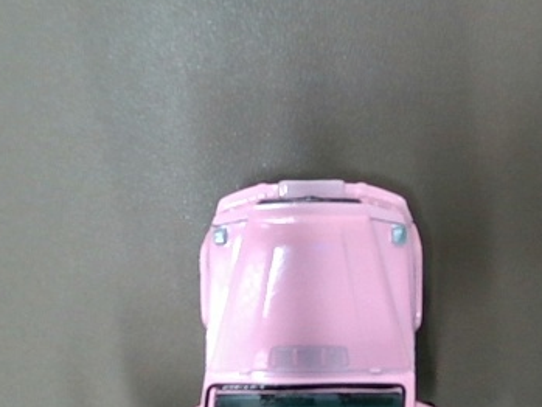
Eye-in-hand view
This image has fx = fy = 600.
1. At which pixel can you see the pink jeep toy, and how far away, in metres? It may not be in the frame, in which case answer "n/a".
(311, 292), 0.13 m
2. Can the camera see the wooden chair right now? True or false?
false
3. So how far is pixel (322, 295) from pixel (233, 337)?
They're about 0.02 m apart.
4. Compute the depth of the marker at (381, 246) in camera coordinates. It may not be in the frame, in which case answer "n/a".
n/a
